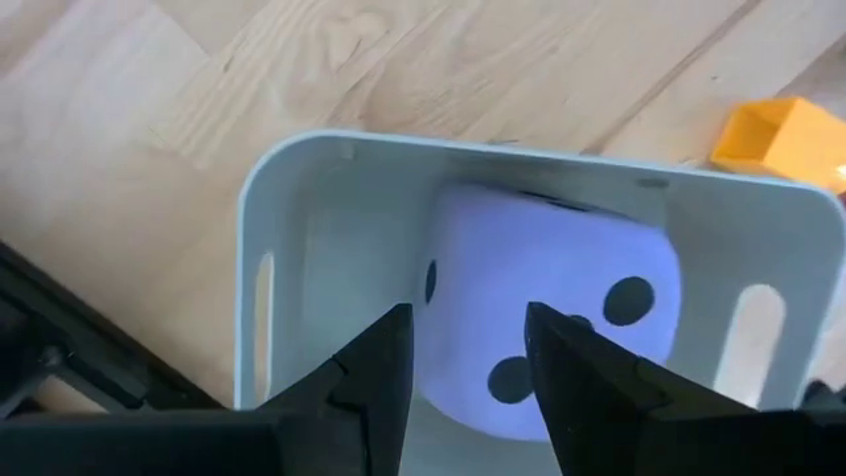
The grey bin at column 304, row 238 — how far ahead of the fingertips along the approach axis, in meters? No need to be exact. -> Along the tool axis, the grey bin at column 304, row 238 sits beyond the tool tip by 0.09 meters.
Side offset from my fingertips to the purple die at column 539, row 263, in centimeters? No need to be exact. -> With respect to the gripper tips, the lateral displacement of the purple die at column 539, row 263 is 2 centimeters to the right.
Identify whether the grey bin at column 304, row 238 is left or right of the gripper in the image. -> In this image, the grey bin at column 304, row 238 sits on the gripper's left.
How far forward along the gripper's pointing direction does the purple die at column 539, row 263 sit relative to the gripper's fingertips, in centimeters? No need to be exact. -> Along where the gripper points, the separation between its tips and the purple die at column 539, row 263 is 2 centimeters.
